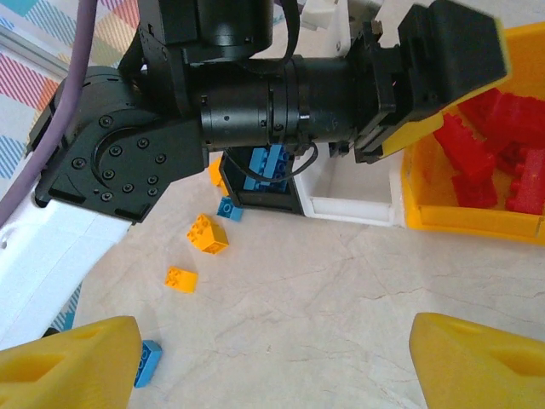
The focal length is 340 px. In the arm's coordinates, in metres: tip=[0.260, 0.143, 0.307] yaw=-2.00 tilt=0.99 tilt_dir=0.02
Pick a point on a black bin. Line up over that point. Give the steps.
Black bin: pixel (264, 200)
Where the gripper would land: (443, 339)
Error right in the image: about -0.181 m
Error up in the image: about 0.177 m
Image right, in the arm's axes = (cos(yaw), sin(yaw)) = (cos(-2.00), sin(-2.00)) = (-0.416, -0.909)
Image up, in the arm's axes = (-sin(yaw), cos(yaw)) = (0.909, -0.416)
Move = error right * image right + error up * image up = -0.181 * (-0.416, -0.909) + 0.177 * (0.909, -0.416) = (0.236, 0.091) m
New position = tip + move = (0.260, 0.143) + (0.236, 0.091) = (0.496, 0.234) m
Distance to move = sqrt(0.236^2 + 0.091^2) = 0.253 m
Lined up to begin with (within 0.02 m)? 0.253 >= 0.02, so no
